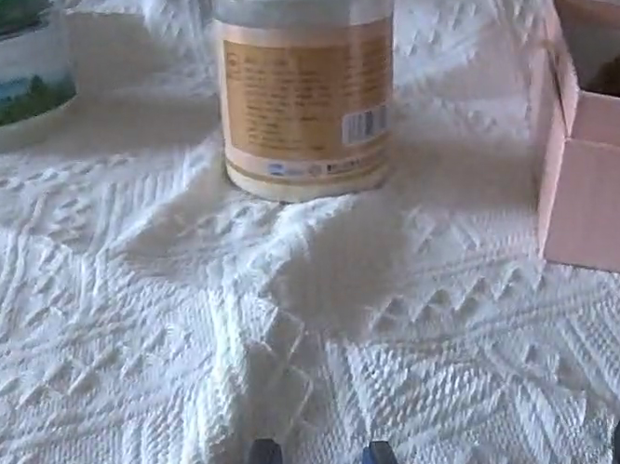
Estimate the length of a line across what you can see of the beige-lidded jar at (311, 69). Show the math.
True size ≈ 6.6 cm
Endpoints: (218, 72), (392, 67)
Size in the image = √((392 − 218)² + (72 − 67)²) = 174 px
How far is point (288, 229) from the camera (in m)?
0.24
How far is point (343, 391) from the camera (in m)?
0.18
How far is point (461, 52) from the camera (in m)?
0.38
